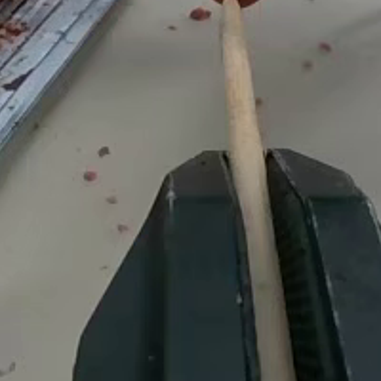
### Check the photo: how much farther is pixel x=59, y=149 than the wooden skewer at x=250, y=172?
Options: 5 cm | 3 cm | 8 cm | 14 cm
14 cm

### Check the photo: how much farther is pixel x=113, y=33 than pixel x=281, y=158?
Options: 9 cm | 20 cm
20 cm

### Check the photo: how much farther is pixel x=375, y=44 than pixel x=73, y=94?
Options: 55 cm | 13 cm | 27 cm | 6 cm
6 cm

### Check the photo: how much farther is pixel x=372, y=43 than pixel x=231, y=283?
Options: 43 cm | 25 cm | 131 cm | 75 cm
25 cm

